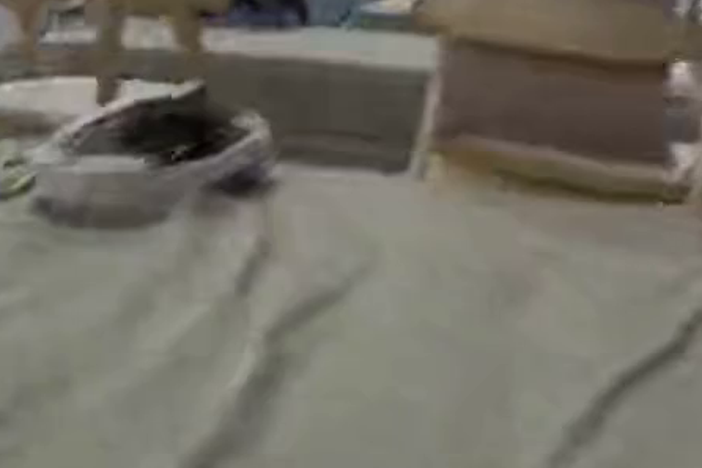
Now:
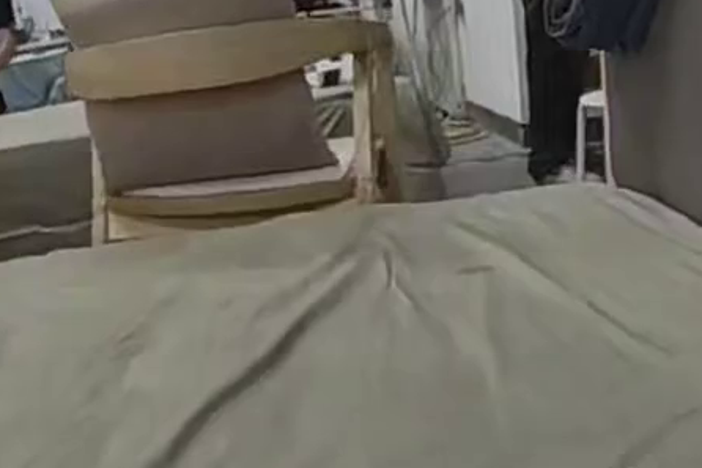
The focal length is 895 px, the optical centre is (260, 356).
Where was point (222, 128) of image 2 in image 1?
[571, 99]
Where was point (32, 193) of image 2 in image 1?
[344, 110]
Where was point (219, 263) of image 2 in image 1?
[587, 235]
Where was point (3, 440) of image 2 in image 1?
[400, 353]
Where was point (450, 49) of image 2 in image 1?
out of view
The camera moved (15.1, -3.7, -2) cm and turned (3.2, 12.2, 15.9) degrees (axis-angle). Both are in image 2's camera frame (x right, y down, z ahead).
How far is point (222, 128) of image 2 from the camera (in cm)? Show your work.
In image 1: (571, 99)
Lens distortion: too large to triangulate
Depth by eye: about 144.3 cm
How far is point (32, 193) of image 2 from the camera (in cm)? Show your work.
In image 1: (344, 110)
Lens distortion: too large to triangulate
Depth by eye: about 213.1 cm
